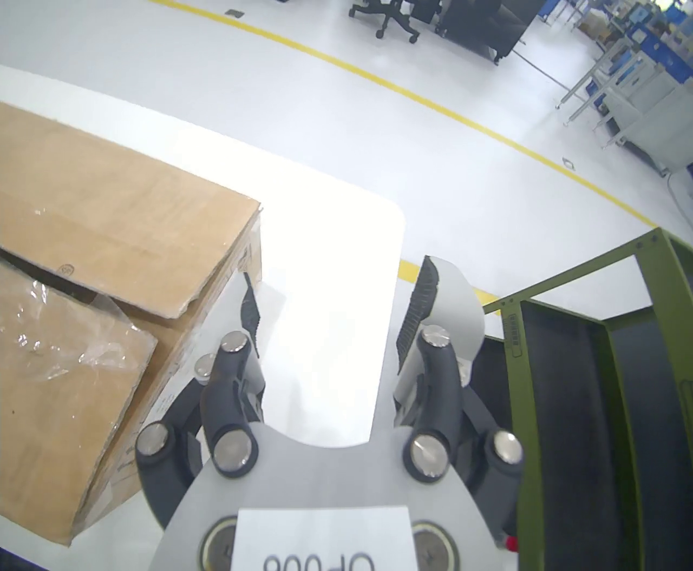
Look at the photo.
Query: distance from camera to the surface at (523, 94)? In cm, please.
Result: Roughly 237.2 cm.
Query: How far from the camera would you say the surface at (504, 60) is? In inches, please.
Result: It's about 102.8 in away.
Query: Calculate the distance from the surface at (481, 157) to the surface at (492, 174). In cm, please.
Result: ~15.7 cm
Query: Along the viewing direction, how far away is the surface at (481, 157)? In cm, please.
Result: The surface at (481, 157) sits about 172.7 cm away.
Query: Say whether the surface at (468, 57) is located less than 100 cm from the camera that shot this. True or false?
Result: False
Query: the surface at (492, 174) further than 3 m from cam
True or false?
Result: False
